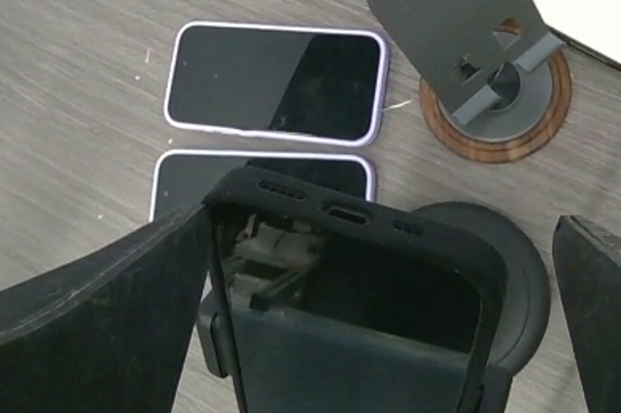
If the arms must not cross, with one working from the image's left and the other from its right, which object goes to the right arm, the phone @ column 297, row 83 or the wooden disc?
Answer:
The wooden disc
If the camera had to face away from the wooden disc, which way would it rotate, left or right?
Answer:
Left
